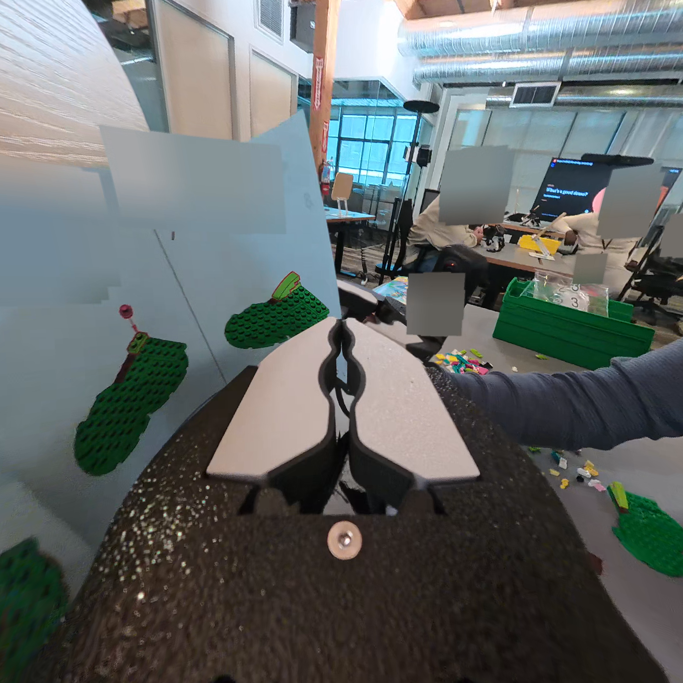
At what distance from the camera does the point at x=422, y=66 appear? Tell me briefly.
It's about 4.604 metres away.
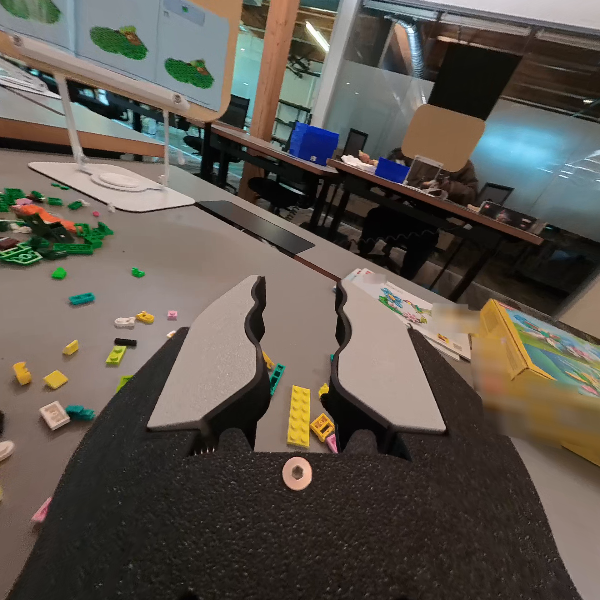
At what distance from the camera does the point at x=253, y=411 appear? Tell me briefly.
It's about 0.071 metres away.
